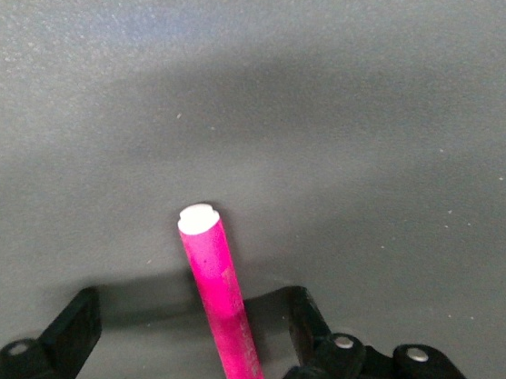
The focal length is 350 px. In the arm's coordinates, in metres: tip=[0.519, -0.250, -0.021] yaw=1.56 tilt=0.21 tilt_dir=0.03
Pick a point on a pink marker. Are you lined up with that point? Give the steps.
Pink marker: at (202, 232)
Going straight down, the gripper lands at: (196, 314)
Error right in the image ≈ 0.005 m
Error up in the image ≈ 0.055 m
Image right, in the arm's axes = (cos(yaw), sin(yaw)) = (cos(1.56), sin(1.56)) = (0.011, 1.000)
Image up, in the arm's axes = (-sin(yaw), cos(yaw)) = (-1.000, 0.011)
Move = error right * image right + error up * image up = 0.005 * (0.011, 1.000) + 0.055 * (-1.000, 0.011) = (-0.055, 0.006) m
Target = tip + move = (0.519, -0.250) + (-0.055, 0.006) = (0.464, -0.244) m
Length of the move = sqrt((-0.055)^2 + 0.006^2) = 0.055 m
Lined up (within 0.02 m)? 0.055 >= 0.02, so no
